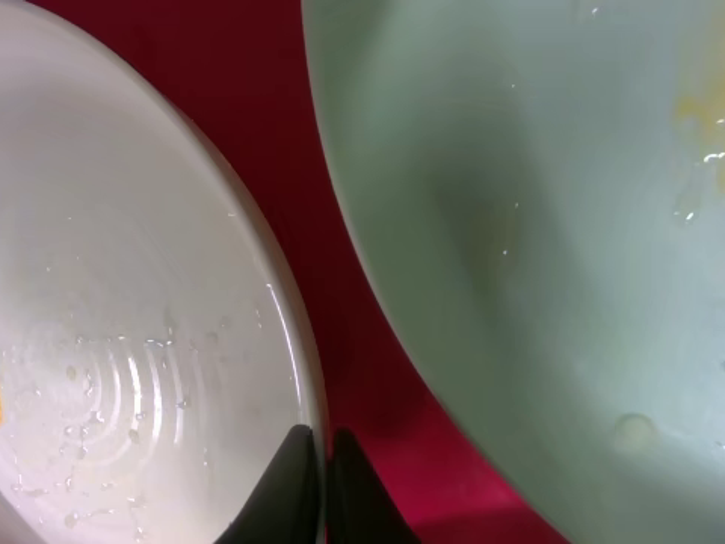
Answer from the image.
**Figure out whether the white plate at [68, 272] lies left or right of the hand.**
left

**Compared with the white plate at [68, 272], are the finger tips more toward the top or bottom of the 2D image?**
bottom

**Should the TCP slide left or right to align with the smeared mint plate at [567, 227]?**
right

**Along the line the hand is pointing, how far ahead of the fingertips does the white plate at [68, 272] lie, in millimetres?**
50

